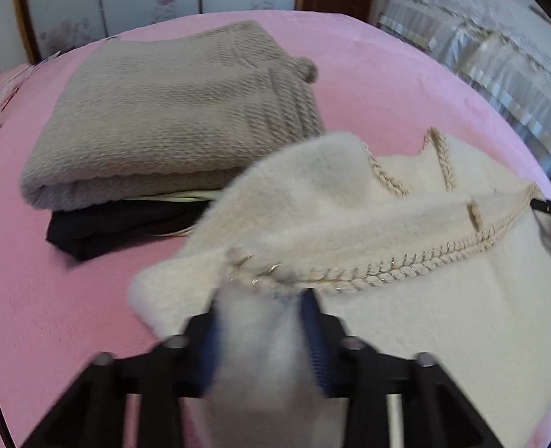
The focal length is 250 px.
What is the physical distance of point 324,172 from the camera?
0.165 metres

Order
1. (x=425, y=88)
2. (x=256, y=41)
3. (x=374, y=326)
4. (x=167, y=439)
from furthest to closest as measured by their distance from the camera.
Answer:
(x=425, y=88), (x=256, y=41), (x=374, y=326), (x=167, y=439)

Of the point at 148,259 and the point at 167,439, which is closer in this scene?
the point at 167,439

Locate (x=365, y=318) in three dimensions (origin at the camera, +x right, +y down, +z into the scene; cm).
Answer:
(5.4, 5.6, 13.5)

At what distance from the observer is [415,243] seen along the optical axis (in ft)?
0.533

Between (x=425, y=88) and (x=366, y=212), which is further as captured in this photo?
(x=425, y=88)

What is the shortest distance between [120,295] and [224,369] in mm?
101

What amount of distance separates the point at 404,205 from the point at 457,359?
0.123 metres

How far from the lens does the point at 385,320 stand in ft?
0.447

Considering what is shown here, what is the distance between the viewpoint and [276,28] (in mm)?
603

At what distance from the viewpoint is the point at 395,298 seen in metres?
0.144

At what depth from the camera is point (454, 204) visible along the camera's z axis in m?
0.184

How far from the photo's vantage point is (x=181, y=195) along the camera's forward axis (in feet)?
0.562

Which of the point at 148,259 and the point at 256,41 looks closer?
the point at 148,259

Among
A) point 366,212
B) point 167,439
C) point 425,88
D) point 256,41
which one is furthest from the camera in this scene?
point 425,88

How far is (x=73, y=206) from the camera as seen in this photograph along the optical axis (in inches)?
5.64

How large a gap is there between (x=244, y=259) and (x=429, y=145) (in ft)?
0.976

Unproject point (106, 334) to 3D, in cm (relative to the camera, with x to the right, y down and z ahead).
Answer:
(-11.9, 7.8, 13.5)

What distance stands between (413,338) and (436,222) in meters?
0.093

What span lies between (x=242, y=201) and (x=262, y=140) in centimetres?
5.1

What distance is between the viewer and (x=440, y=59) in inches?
36.91

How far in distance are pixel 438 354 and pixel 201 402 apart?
0.152 meters

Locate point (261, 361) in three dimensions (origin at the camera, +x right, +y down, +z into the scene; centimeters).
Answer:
(-0.6, 6.9, 11.3)
